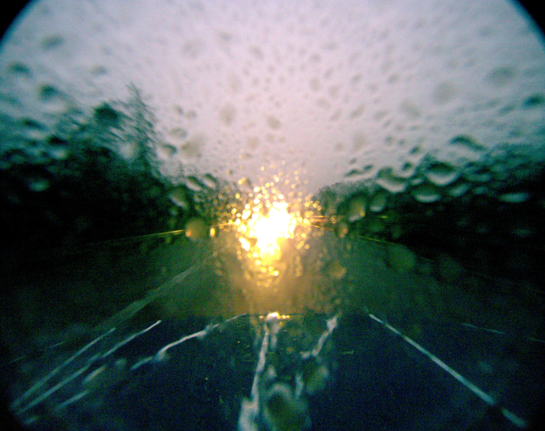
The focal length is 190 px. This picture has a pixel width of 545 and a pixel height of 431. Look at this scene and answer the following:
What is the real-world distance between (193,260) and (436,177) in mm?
52536

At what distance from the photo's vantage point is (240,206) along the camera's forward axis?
70063mm

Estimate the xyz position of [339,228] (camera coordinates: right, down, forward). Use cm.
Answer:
(593, 99, 1720)

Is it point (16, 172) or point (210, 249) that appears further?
point (16, 172)

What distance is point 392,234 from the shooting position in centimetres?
1232

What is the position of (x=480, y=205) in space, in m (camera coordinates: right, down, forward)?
(32.34, -1.95, 29.83)

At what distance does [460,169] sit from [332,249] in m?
59.5

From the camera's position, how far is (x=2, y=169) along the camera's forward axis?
20.9 m

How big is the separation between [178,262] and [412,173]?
6968 centimetres

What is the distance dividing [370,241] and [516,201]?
105 feet

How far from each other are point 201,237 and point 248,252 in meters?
8.99

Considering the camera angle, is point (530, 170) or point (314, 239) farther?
point (530, 170)

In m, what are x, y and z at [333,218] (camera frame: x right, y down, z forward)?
(7.01, 0.15, 22.25)

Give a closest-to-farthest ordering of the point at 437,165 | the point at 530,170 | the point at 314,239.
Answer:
1. the point at 314,239
2. the point at 530,170
3. the point at 437,165

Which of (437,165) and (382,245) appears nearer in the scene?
(382,245)

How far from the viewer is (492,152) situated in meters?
41.2

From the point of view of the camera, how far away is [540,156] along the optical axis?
3038cm

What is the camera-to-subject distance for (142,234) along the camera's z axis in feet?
52.7

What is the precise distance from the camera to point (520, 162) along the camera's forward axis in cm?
3428

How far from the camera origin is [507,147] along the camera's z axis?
56.3m

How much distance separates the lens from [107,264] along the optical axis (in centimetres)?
750

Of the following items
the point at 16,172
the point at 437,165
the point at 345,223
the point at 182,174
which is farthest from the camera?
the point at 182,174

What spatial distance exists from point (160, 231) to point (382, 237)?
753 inches
